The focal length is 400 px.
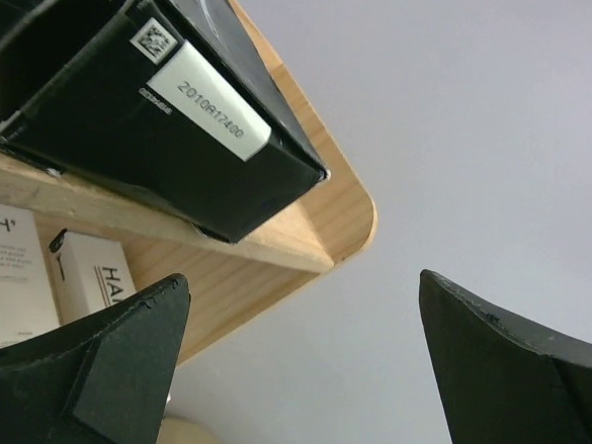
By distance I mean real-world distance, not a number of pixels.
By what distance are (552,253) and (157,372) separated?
0.497 metres

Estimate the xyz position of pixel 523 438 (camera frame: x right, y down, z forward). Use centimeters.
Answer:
(4.5, 4.3, 7.6)

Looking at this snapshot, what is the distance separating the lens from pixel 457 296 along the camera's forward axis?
11.2cm

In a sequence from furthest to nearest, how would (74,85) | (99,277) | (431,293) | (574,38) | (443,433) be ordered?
1. (443,433)
2. (574,38)
3. (99,277)
4. (431,293)
5. (74,85)

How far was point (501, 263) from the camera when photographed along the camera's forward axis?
1.581ft

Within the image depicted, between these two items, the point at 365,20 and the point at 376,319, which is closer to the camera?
the point at 365,20

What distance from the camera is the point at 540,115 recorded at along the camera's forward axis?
44.5cm

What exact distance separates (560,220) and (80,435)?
0.525 metres

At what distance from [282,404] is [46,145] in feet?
1.804

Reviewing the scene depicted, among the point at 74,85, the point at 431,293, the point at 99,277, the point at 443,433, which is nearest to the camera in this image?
the point at 74,85

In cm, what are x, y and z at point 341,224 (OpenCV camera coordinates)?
(3.7, 0.2, 32.4)

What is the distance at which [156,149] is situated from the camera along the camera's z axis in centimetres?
11.4

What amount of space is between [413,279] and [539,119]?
236 mm

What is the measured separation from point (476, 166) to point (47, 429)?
48.6 centimetres

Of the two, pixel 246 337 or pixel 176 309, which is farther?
pixel 246 337

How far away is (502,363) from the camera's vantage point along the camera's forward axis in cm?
8.4

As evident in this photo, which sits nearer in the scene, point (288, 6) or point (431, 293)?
point (431, 293)

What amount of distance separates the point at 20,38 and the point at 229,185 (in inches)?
2.84

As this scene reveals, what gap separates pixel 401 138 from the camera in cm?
47.9

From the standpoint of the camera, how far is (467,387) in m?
0.102

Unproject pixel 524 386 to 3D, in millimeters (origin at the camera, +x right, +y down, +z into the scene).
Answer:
(45, 32, 75)

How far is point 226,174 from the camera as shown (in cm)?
13.5

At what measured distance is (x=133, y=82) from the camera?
0.311ft
